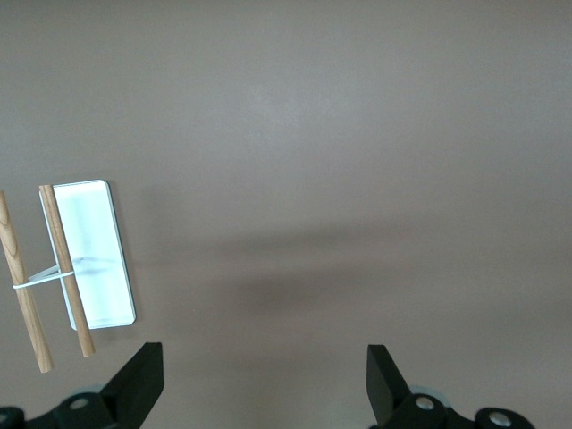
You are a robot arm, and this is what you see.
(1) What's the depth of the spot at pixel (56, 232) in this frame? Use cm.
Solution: 44.8
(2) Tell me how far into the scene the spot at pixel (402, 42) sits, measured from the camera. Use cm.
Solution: 50.4
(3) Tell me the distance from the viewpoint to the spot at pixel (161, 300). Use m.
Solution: 0.572
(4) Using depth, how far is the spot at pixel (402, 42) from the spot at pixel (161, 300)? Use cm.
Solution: 55.1
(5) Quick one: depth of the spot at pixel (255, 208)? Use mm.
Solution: 546
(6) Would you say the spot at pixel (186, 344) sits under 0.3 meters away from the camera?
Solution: no
